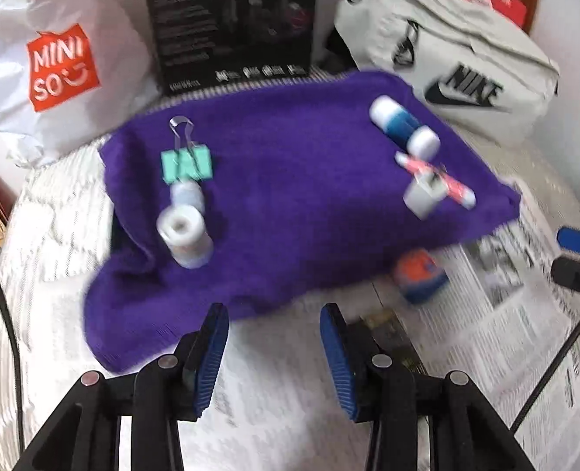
the surface at (429, 292) depth (centimetres): 15.6
est. distance the surface at (181, 378) to the surface at (489, 357) (centimetres): 20.8
farther item, the surface at (181, 378) vs the surface at (112, 183): surface at (112, 183)
